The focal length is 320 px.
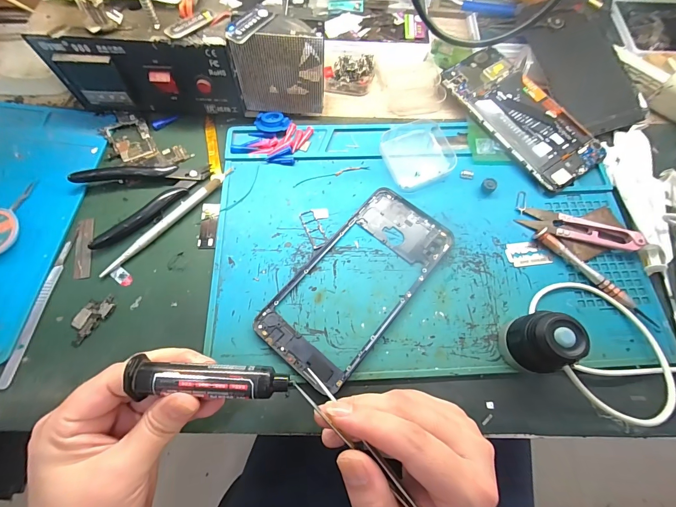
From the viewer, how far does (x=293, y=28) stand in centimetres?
26.8

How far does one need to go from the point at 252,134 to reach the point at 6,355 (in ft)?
0.898

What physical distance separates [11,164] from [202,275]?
222 millimetres

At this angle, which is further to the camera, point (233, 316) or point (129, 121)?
point (129, 121)

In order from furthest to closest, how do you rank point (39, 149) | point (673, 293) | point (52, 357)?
point (39, 149) > point (673, 293) > point (52, 357)

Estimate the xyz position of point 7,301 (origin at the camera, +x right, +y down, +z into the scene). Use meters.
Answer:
(-0.269, 0.039, 0.262)

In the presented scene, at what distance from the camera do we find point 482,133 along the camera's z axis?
12.92 inches

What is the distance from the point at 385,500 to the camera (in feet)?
0.533

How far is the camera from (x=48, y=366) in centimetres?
24.9

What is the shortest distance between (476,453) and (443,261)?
149mm

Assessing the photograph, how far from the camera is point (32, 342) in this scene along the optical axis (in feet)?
0.831

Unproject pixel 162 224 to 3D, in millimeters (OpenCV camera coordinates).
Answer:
(-157, -26, 288)

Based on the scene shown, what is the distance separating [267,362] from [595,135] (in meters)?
0.393

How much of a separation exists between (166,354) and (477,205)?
285 mm

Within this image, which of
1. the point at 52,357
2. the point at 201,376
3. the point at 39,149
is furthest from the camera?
the point at 39,149

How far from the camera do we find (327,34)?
0.393 metres

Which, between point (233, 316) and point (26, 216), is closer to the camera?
point (233, 316)

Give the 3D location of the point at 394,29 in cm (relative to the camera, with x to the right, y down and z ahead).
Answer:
(6.9, -27.4, 39.4)

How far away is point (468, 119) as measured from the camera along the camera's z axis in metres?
0.336

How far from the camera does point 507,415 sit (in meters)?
0.243

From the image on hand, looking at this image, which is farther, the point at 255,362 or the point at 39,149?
the point at 39,149

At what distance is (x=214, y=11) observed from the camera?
0.887 ft

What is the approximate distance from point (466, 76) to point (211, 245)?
0.314 m
